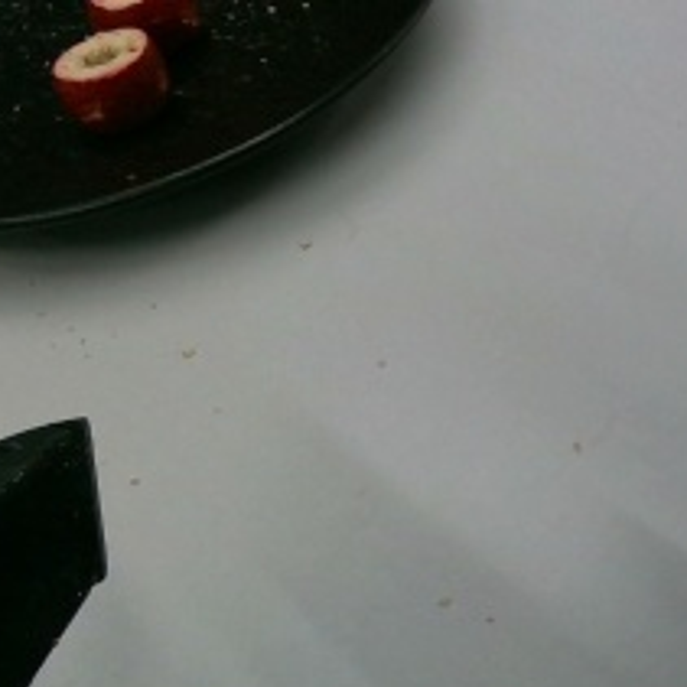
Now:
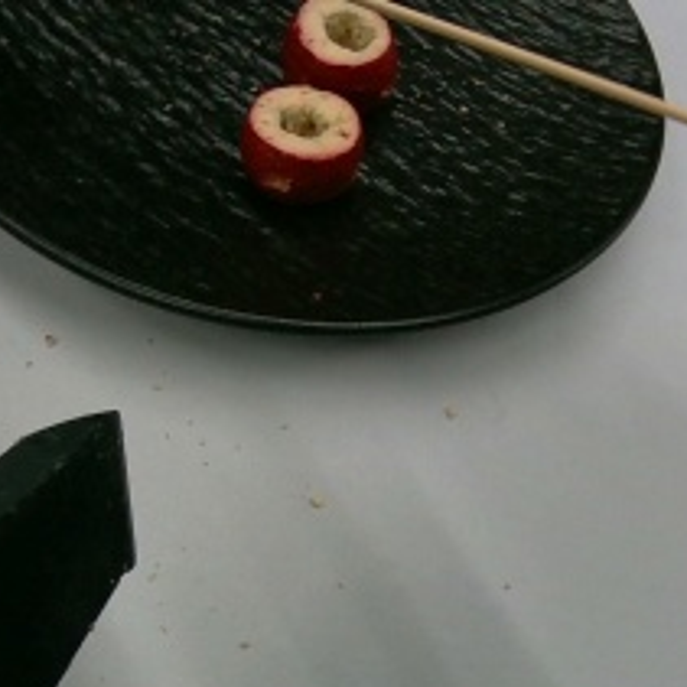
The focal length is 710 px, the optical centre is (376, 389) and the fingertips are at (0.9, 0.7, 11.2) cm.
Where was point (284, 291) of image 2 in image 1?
[106, 184]
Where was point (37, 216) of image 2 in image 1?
out of view
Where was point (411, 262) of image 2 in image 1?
[223, 129]
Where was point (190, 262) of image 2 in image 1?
[27, 194]
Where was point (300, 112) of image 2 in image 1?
[98, 51]
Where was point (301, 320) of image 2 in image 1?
[126, 192]
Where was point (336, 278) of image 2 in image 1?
[158, 161]
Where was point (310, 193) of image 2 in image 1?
[127, 113]
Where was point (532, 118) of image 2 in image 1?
out of view
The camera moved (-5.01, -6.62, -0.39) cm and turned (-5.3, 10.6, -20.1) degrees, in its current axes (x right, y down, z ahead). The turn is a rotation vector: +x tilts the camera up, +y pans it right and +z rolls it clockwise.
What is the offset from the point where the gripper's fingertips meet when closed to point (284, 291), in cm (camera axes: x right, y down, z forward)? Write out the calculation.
Match in image 1: (106, 184)
Lens distortion: small
Corrected for the turn = (106, 184) rotated by (5.3, -10.6, 20.1) degrees = (45, -26)
Shift in y = -26 - 291 = -317 px
Pixels from centre = -26 - 389 = -415 px
Depth = (focal length * move down - pixels from centre * move ahead) / shift = (710 * (-6.62) - (-415) * (-0.39)) / (-317) = (-4700.2 - 161.85) / (-317) = -4862.05 / (-317) = 15.3 cm
Right of the camera = (x - centre x) * depth / focal length = (284 - 376) * 15.3 / 710 = -2.0 cm
Down from the camera = (y - centre y) * depth / focal length = (291 - 389) * 15.3 / 710 = -2.1 cm
Offset = (right, down, depth) - fingertips = (-2.0, -2.1, 15.3) - (0.9, 0.7, 11.2) = (-2.9, -2.8, 4.1) cm
Would the fingertips close on that exact spot? no
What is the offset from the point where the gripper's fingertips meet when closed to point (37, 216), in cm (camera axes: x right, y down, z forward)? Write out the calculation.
Match in image 1: out of view, so can't triangulate
Depth by eye ~ 14.6 cm
Right of the camera = (x - centre x) * depth / focal length = (37 - 376) * 14.6 / 710 = -7.0 cm
Down from the camera = (y - centre y) * depth / focal length = (216 - 389) * 14.6 / 710 = -3.6 cm
Offset = (right, down, depth) - fingertips = (-7.0, -3.6, 14.6) - (0.9, 0.7, 11.2) = (-7.9, -4.3, 3.4) cm
Would the fingertips close on that exact spot? no
